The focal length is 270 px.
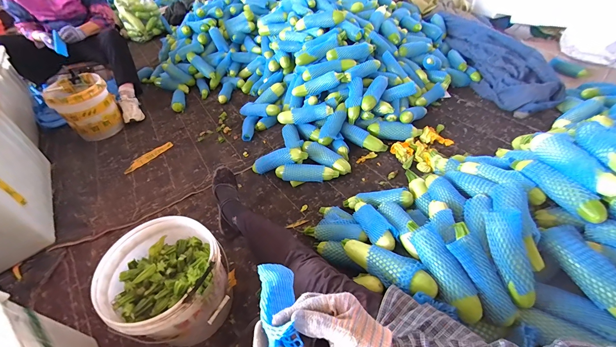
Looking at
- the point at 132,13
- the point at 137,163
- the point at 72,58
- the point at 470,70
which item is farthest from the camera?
the point at 132,13

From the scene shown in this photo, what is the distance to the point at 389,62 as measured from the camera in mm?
1345

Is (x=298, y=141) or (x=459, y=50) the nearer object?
(x=298, y=141)

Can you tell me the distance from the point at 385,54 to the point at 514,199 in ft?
3.177

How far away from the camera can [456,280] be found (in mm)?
572

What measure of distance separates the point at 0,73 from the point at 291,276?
6.116 ft

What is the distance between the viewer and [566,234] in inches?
23.21

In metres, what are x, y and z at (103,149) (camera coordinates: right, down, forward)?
(-1.012, -0.121, 1.355)

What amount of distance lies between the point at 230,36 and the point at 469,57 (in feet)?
4.686

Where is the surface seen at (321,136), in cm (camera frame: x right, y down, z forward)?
(5.9, -15.9, 116.5)

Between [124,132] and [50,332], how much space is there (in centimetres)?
111.1

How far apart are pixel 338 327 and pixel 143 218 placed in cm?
94.5

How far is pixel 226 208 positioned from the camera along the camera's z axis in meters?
0.872

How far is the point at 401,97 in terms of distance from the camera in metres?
1.253

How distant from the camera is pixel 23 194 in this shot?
35.65 inches

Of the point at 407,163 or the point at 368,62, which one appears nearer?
the point at 407,163

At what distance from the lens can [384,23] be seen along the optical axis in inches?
60.26

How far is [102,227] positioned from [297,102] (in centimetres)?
91.7

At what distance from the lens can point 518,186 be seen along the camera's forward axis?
707 mm

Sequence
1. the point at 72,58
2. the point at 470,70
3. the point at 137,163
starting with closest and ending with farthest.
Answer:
the point at 137,163 → the point at 470,70 → the point at 72,58

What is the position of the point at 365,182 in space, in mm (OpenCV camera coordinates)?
(221, 34, 1060)

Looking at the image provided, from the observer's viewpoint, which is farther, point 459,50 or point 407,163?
point 459,50

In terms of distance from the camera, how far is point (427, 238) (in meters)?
0.622
